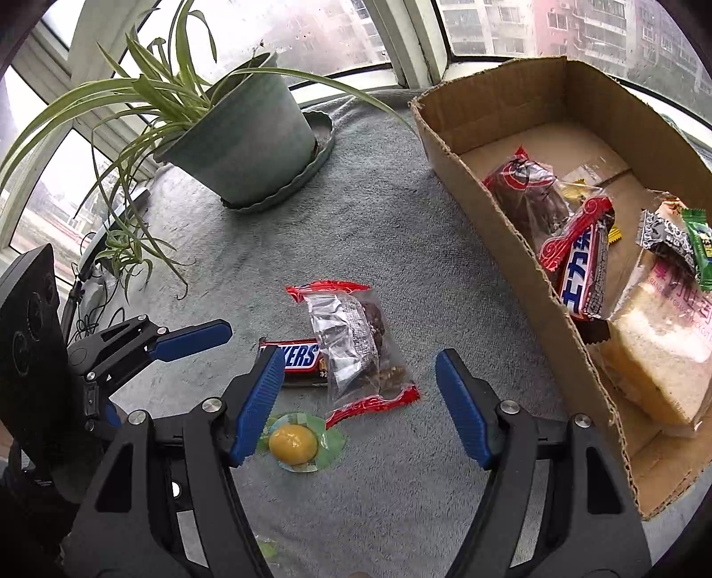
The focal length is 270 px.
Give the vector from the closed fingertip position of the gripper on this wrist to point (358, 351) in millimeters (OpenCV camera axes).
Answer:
(0, -3, 1)

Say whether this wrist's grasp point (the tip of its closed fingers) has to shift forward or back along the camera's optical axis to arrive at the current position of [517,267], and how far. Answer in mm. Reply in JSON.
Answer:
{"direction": "back", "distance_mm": 23}

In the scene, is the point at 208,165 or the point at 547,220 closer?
the point at 547,220

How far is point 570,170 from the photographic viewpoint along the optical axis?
0.144 metres

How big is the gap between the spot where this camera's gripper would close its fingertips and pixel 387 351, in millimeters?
28

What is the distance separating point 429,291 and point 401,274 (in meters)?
0.022

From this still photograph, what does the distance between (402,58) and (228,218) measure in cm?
25.2

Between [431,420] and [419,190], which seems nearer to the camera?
[431,420]

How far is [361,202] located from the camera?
0.210 m

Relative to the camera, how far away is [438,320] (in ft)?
0.497

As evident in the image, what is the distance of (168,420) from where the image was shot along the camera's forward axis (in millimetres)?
64

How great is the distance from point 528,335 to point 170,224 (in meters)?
0.478

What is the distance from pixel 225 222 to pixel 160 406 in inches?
8.73

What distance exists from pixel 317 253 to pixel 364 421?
4.90 inches

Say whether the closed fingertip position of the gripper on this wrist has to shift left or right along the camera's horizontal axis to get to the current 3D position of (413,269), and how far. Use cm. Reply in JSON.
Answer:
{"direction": "right", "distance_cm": 3.4}

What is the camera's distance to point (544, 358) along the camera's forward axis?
4.65 inches

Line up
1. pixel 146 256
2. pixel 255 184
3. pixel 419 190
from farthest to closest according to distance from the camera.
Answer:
pixel 146 256 → pixel 255 184 → pixel 419 190

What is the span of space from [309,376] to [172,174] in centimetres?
58.9

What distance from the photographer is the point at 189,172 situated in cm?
20.7

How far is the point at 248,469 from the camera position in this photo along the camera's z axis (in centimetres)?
15.5

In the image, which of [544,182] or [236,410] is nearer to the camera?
[236,410]

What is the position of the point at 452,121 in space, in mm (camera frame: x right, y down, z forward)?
(67, -114, 162)

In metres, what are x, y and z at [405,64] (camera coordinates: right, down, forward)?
(0.047, -0.213, 0.204)

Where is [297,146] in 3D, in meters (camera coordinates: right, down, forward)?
(-0.057, -0.127, 0.233)

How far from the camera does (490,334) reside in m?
0.137

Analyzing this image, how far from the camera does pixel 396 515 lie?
11.2cm

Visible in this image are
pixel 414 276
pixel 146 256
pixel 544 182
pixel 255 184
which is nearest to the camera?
pixel 544 182
